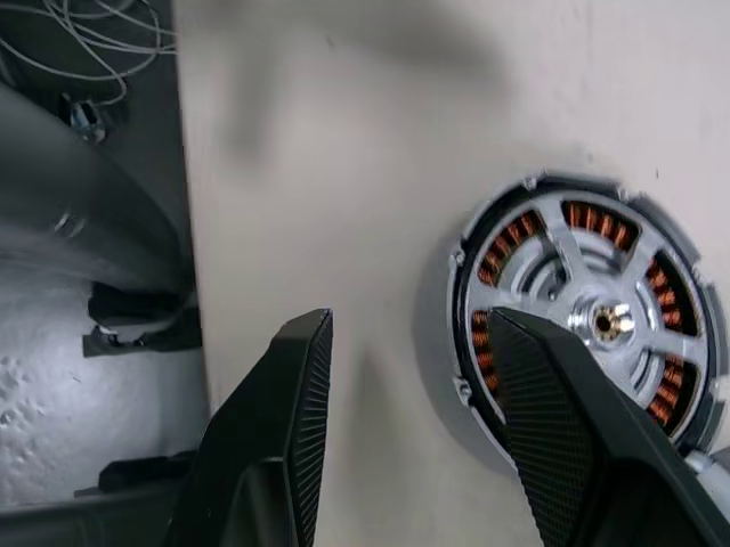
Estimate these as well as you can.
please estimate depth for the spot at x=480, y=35 175 millimeters
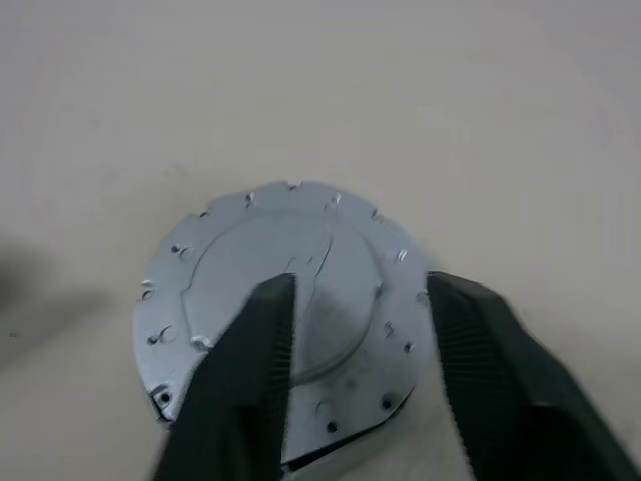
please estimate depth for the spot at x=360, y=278 121 millimeters
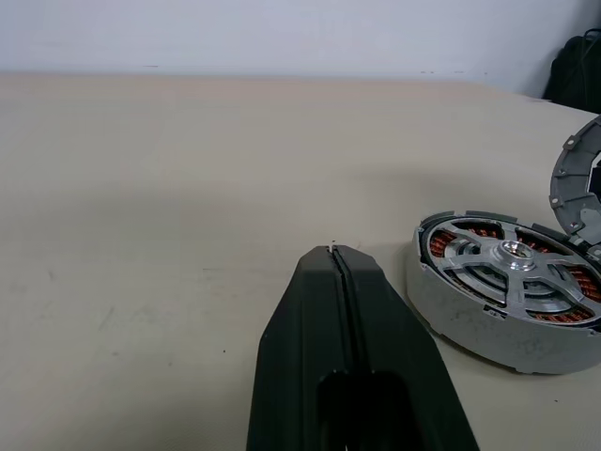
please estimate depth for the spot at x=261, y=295 177 millimeters
